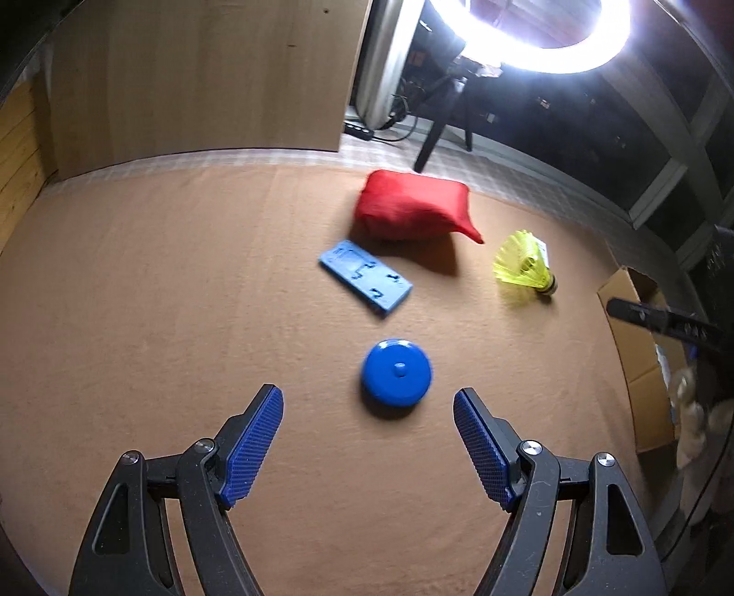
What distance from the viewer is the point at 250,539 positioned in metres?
0.12

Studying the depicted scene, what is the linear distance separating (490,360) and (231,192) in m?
0.31

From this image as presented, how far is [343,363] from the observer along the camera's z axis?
19.7 centimetres

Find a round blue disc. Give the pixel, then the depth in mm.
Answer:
(396, 372), 187 mm

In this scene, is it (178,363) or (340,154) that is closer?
(178,363)

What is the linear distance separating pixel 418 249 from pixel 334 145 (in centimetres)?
20.2

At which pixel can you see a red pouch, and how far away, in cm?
[413, 206], 23.5 cm

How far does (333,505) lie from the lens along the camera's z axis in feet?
0.48

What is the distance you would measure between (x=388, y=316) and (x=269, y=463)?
0.464 feet

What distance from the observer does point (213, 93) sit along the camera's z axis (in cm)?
23.9

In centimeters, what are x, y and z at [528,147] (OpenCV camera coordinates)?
(35.9, -36.7, 47.5)

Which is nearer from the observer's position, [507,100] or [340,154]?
[340,154]

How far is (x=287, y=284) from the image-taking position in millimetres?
220

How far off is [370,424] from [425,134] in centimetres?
48.5

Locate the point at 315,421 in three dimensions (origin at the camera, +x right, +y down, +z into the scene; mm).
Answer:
(-34, 72, 172)

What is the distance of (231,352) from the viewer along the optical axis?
182 millimetres

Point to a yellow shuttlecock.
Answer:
(525,267)

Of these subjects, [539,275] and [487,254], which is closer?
[539,275]

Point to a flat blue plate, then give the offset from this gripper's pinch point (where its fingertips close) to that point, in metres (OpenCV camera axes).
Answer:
(365,277), offset (-0.001, -0.063, 0.100)

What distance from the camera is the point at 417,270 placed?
25.5cm

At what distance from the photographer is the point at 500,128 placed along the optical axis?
444 mm
